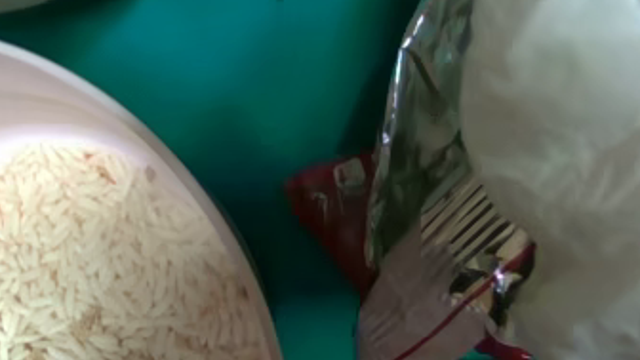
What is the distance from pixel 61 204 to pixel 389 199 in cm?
7.3

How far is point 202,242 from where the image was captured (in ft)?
0.412

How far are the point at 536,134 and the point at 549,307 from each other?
1.9 cm

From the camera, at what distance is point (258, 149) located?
0.130 metres

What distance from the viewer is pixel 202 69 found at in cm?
13.1

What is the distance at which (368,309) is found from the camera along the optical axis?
0.099m

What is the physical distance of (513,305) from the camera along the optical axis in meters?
0.078

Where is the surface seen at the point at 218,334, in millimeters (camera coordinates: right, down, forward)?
(-21, 32, 125)

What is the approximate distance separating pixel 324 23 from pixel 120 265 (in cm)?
6.5

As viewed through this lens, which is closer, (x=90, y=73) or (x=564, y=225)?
(x=564, y=225)

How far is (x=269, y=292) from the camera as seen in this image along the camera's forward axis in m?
0.130

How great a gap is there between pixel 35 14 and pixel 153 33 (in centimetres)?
2.8

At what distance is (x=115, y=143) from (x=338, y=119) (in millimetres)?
46

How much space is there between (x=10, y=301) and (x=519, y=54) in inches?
4.45

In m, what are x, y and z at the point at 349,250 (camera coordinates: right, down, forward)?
(0.005, 0.013, 0.112)

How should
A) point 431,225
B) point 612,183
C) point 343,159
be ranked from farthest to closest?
point 343,159, point 431,225, point 612,183

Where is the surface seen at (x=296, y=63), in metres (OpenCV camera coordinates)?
(-0.005, -0.024, 0.129)

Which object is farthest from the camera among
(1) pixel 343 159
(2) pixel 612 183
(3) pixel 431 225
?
(1) pixel 343 159

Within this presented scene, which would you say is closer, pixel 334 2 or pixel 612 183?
pixel 612 183

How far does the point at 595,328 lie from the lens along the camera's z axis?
0.062 metres

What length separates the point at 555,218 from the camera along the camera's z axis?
0.066 meters

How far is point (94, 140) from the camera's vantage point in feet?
0.412
